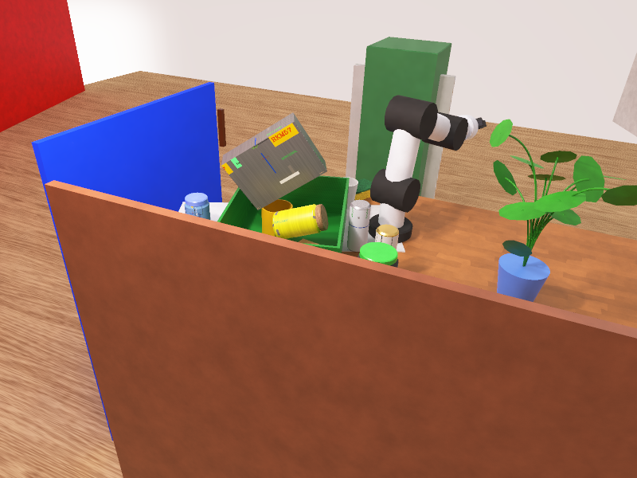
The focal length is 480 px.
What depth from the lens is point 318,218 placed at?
1.188 m

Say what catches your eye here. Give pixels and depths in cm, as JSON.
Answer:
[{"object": "jar", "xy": [300, 221], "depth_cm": 119.7}, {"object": "box", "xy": [274, 162], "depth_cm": 122.1}, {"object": "can", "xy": [358, 225], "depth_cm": 124.1}]

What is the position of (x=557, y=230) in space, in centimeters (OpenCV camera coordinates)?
(71.7, -2.5, 144.6)

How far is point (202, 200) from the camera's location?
4.179 ft

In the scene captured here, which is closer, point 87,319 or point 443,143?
point 87,319

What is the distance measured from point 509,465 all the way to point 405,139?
2.570ft

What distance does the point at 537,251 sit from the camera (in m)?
1.337

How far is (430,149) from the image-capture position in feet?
8.377

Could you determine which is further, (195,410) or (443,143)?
(443,143)

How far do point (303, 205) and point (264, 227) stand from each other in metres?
0.197

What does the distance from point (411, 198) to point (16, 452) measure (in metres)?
1.570

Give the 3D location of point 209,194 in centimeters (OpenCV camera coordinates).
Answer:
(-42.4, -17.2, 188.5)

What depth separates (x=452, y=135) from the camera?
1.351m

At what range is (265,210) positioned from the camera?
1.287 m

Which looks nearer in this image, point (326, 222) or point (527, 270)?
point (527, 270)

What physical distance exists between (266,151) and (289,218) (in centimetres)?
17.6

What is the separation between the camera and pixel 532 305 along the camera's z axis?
1.959 ft

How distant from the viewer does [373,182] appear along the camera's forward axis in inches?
51.31
